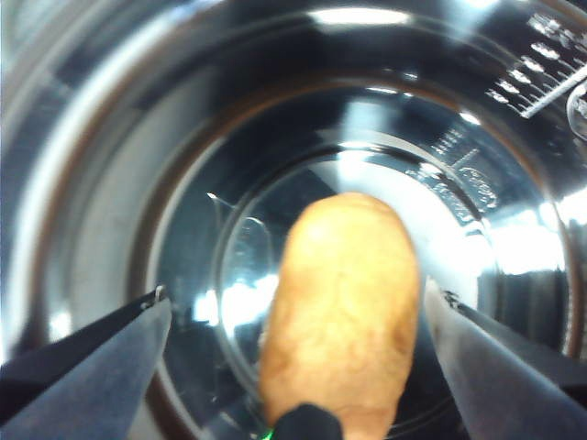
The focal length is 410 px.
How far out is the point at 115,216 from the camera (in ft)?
0.507

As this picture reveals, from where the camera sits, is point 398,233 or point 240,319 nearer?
point 398,233

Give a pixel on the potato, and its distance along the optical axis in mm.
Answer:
(339, 307), 127 mm

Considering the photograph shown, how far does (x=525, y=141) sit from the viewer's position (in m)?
0.174

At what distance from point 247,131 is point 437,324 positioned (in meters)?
0.116

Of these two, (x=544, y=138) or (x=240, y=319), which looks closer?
(x=544, y=138)

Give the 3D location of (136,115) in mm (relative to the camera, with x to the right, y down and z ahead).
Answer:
(-56, -36, 142)

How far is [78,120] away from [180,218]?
70 millimetres

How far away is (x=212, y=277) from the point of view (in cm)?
20.3

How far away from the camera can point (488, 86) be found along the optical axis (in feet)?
0.540

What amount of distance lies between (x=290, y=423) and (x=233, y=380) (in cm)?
8.4

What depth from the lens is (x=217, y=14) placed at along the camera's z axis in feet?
0.430

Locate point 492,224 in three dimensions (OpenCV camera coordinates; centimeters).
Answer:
(9.4, 0.3, 20.2)

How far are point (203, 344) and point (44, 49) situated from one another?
13.3 centimetres

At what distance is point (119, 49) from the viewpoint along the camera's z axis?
12.3cm

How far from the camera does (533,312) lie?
18.4cm

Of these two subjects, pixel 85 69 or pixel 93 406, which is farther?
pixel 85 69

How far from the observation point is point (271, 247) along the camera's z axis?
213 mm
